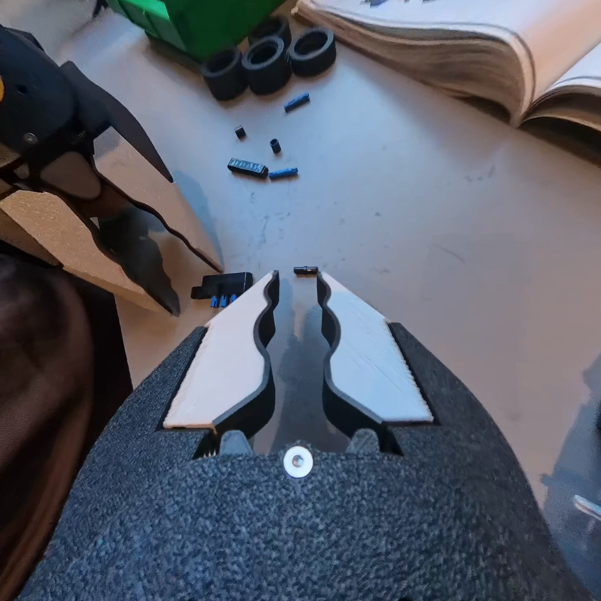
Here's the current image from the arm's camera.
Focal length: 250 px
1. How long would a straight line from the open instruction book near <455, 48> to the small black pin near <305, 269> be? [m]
0.173
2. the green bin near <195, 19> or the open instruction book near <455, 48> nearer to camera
open instruction book
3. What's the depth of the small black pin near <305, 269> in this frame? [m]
0.169
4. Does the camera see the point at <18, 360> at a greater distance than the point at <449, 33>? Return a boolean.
True
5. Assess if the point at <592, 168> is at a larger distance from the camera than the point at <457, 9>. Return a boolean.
False
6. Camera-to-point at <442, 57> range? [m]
0.174
